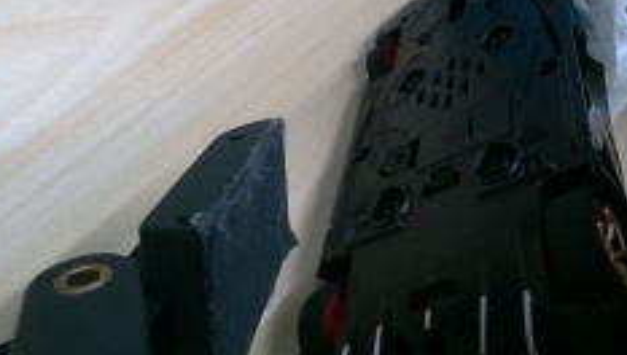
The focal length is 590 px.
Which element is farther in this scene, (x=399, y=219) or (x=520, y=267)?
(x=399, y=219)

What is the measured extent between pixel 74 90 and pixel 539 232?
0.115 metres

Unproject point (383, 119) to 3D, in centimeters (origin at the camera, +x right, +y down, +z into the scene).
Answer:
(1.9, -1.6, 15.7)

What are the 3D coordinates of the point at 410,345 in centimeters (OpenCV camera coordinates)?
(1.5, 2.6, 9.1)

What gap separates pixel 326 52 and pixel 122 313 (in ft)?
0.462

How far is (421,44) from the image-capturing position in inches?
6.65

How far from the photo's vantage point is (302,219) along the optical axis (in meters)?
0.152

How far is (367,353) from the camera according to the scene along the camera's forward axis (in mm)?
104

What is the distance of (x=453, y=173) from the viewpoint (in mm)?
107

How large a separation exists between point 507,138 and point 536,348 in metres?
0.038

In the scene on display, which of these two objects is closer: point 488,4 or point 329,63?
point 488,4

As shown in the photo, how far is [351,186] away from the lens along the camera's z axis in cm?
14.5

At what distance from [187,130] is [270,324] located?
0.175 feet

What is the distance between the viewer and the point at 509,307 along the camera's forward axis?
8.1cm

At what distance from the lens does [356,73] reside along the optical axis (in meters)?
0.192

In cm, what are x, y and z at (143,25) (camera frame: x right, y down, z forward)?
(-4.6, -4.2, 16.7)

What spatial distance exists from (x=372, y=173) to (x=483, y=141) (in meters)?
0.035

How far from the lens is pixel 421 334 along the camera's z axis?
3.53 inches

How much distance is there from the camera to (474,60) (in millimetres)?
136

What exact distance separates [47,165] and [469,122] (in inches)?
3.59

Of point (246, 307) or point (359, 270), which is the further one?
point (359, 270)

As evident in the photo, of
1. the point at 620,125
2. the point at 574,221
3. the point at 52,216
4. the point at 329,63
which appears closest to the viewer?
the point at 574,221

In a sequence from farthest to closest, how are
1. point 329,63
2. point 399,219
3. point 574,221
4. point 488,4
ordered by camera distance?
point 329,63, point 488,4, point 399,219, point 574,221
